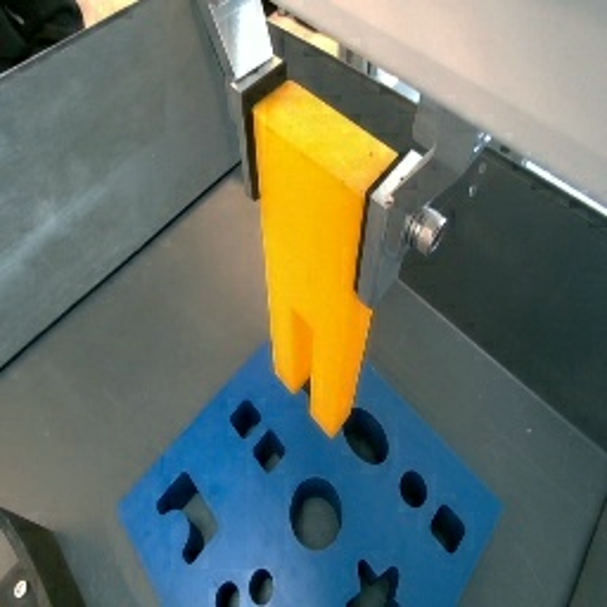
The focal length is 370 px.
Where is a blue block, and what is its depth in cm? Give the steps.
Pixel: (409, 513)
Edges: (145, 476), (473, 476)
Size in pixels = 473 - 145 = 328 px
Real size ≈ 27.8 cm
Depth = focal length × real size / size in pixels = 370 × 27.8 / 328 = 31.4 cm
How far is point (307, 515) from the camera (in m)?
0.34
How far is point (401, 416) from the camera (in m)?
0.33
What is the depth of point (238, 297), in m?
0.46
